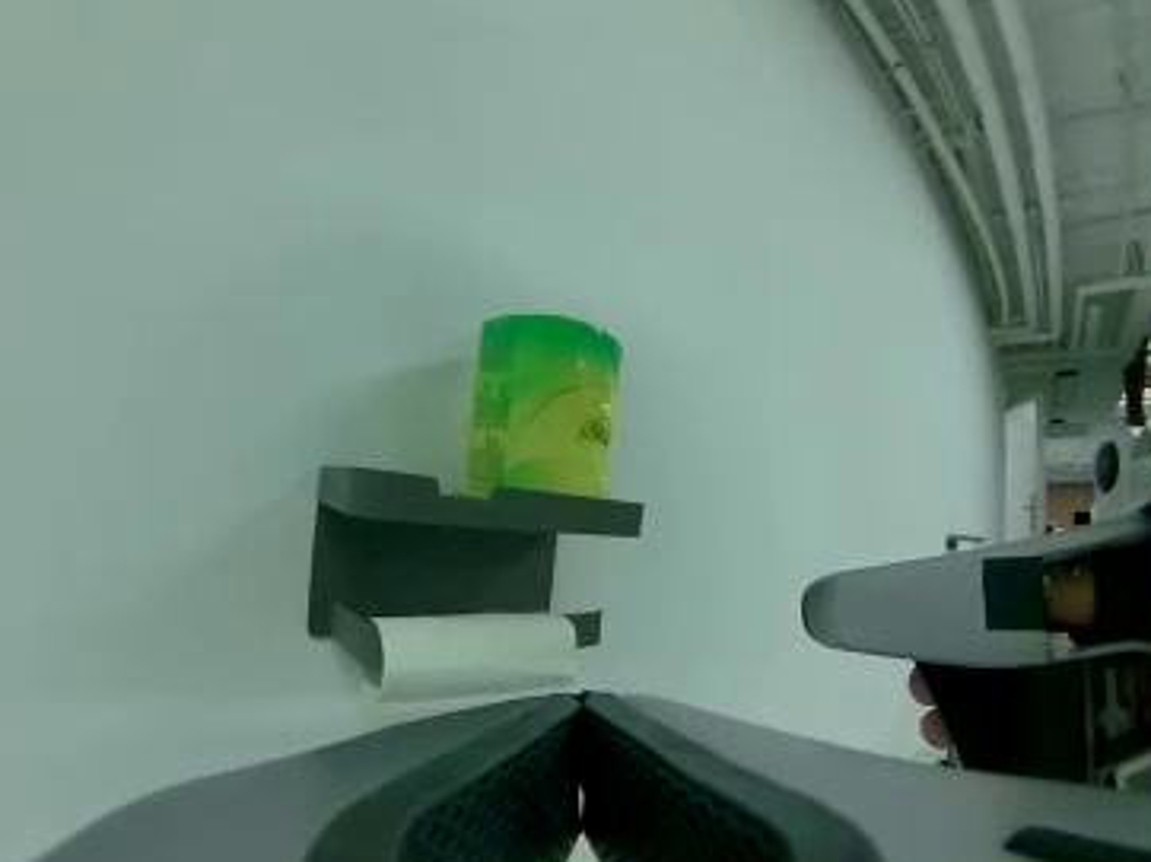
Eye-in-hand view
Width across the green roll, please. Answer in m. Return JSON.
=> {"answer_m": 0.078}
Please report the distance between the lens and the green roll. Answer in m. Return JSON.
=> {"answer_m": 0.253}
